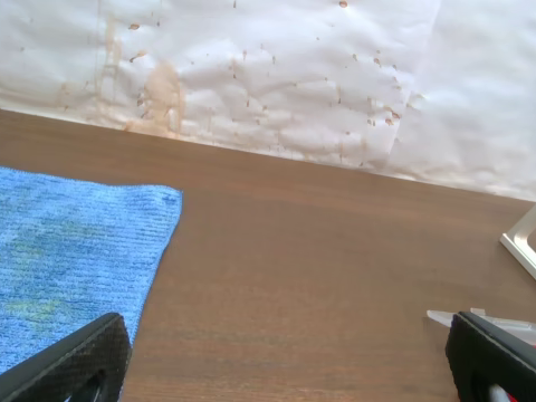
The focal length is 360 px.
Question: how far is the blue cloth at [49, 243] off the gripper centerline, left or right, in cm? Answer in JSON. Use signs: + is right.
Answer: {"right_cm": -22.9}

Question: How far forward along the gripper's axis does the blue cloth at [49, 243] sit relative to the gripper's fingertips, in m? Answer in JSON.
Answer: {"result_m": 0.199}

